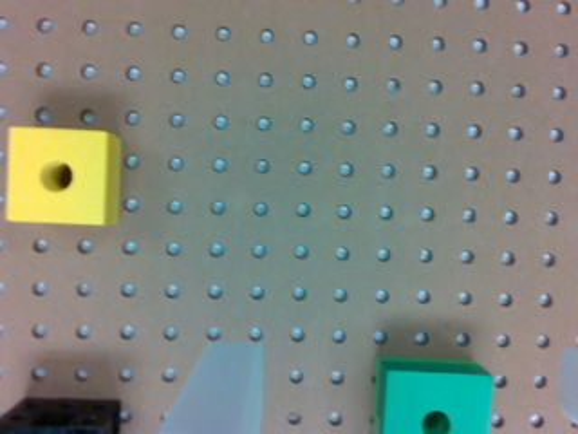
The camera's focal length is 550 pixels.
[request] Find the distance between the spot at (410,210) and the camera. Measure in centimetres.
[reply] roughly 33.5 centimetres
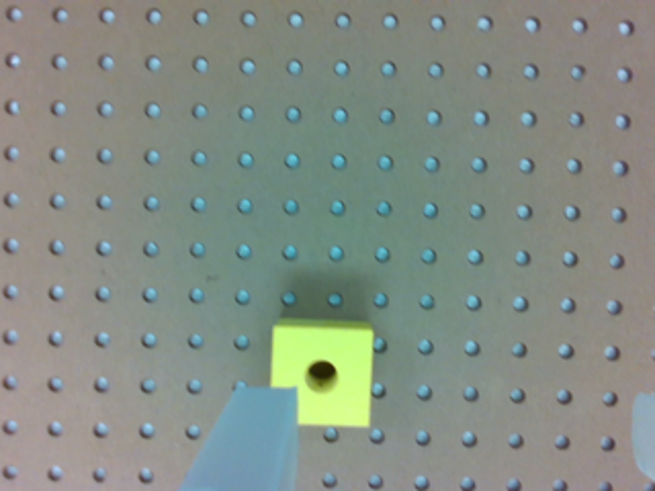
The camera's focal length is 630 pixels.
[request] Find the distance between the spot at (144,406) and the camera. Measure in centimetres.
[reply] roughly 34.9 centimetres
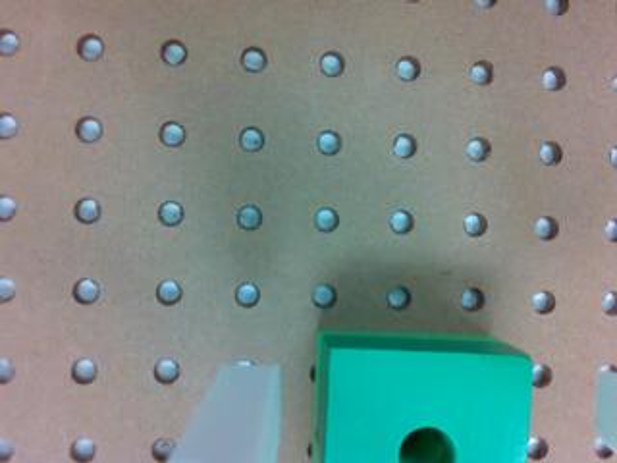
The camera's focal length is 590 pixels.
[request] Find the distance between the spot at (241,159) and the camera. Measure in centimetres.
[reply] roughly 19.1 centimetres
